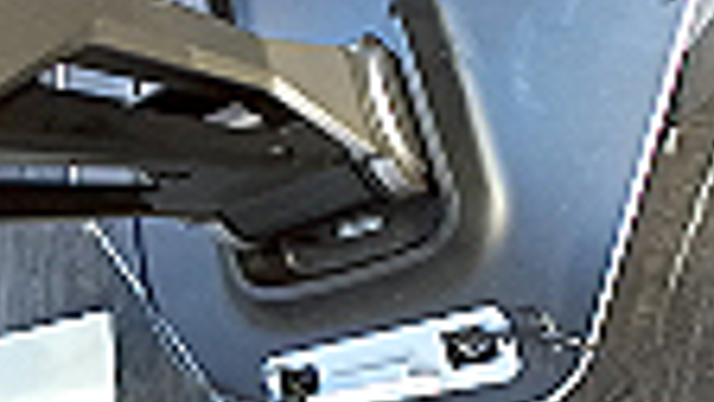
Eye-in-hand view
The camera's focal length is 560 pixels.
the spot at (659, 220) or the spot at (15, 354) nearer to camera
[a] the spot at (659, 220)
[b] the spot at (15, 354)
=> [a] the spot at (659, 220)
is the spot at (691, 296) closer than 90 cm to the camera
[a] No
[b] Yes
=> [b] Yes
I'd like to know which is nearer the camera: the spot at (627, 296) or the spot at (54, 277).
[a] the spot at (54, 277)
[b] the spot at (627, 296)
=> [b] the spot at (627, 296)
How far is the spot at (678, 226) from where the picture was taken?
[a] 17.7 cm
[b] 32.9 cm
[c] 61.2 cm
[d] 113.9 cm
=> [c] 61.2 cm
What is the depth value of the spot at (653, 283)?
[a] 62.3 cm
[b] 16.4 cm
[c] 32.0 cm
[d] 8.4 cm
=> [a] 62.3 cm
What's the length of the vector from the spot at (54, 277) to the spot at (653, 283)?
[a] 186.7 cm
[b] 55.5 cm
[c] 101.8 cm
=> [c] 101.8 cm
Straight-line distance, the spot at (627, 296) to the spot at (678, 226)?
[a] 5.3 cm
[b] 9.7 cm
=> [b] 9.7 cm
